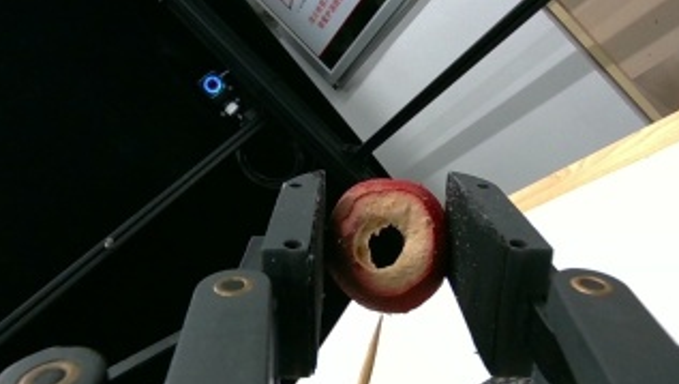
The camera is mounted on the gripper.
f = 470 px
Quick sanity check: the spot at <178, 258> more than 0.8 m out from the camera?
yes

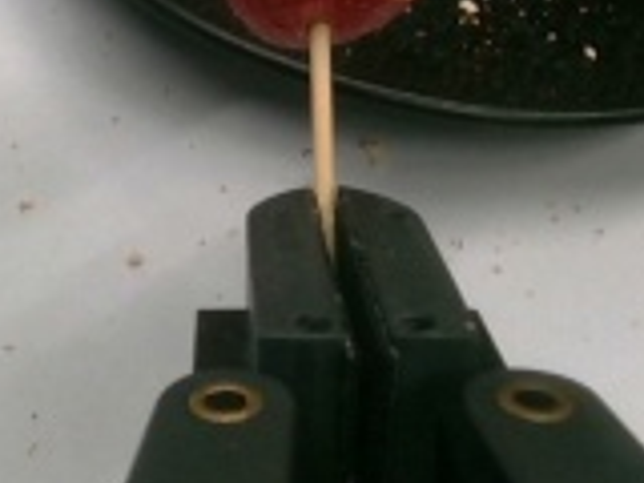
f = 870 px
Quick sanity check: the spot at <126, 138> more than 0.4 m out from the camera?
no

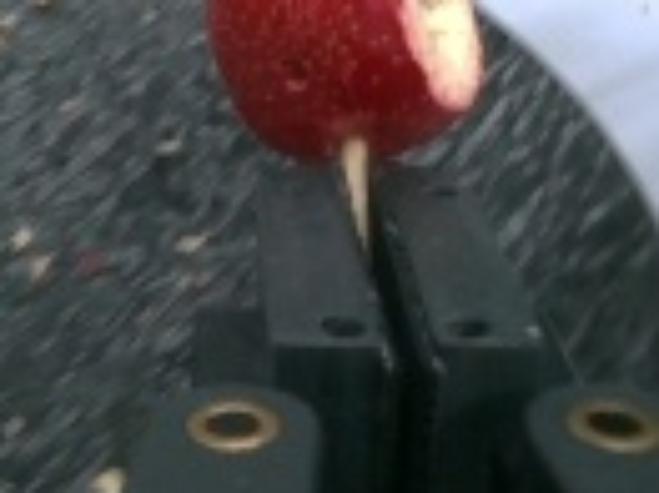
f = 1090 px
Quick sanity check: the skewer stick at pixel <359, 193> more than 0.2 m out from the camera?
no

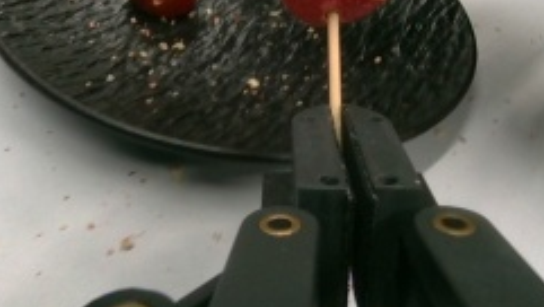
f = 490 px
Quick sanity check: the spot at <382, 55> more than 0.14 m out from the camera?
yes

